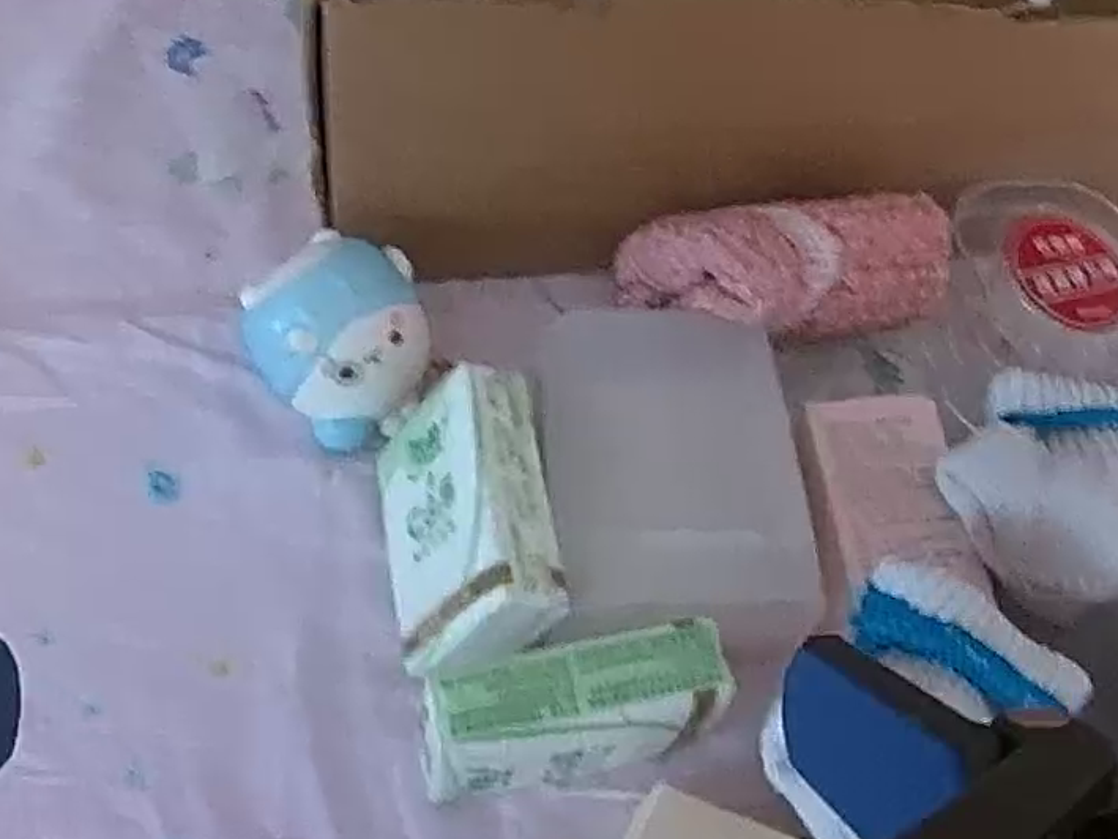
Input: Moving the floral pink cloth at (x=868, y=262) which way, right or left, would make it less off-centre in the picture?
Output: Left
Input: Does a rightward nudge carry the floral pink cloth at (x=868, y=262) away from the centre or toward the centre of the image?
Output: Away from the centre
